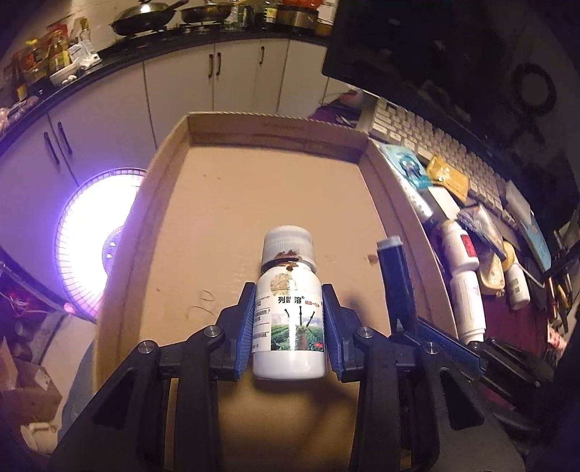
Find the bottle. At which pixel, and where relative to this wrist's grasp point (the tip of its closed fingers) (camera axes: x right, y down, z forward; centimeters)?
[288, 320], offset (0.1, -0.2, -4.5)

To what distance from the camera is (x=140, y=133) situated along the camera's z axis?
667 mm

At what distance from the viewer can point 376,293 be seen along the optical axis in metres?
0.153

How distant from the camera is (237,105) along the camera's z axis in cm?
113.7

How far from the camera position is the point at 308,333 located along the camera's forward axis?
8.4cm

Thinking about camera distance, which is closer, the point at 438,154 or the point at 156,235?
the point at 156,235

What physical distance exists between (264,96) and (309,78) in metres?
0.354

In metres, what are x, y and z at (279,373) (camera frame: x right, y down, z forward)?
(-0.003, 0.053, 0.076)

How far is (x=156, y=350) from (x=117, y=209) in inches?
21.27

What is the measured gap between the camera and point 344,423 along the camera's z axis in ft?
0.320

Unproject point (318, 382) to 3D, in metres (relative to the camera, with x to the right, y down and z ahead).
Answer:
(0.018, 0.085, 0.111)

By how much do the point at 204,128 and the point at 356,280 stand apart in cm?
20.2

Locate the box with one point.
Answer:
(276, 123)

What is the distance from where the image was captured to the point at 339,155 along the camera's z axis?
23.8cm

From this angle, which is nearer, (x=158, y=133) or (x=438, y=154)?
(x=438, y=154)

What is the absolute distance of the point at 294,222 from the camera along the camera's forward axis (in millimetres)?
176

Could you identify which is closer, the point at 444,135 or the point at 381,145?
the point at 381,145

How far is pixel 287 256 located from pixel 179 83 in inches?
38.65

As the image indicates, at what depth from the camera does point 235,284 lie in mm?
138
